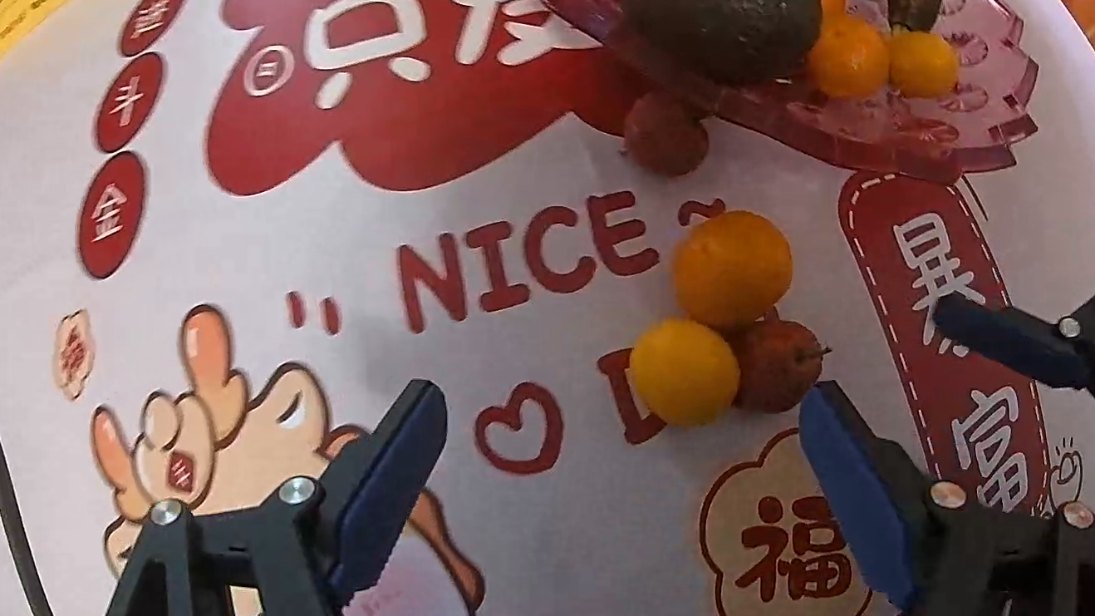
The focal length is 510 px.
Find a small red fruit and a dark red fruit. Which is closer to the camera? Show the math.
Small red fruit: pixel (778, 367), depth ≈ 15.3 cm
Dark red fruit: pixel (666, 134), depth ≈ 17.4 cm
Depths: 15.3 < 17.4
Closer: small red fruit
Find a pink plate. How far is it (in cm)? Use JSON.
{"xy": [953, 121], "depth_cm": 17.4}
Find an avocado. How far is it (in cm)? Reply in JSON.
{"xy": [720, 5], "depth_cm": 13.2}
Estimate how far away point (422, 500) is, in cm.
14.4
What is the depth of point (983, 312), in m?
0.127
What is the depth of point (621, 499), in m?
0.155
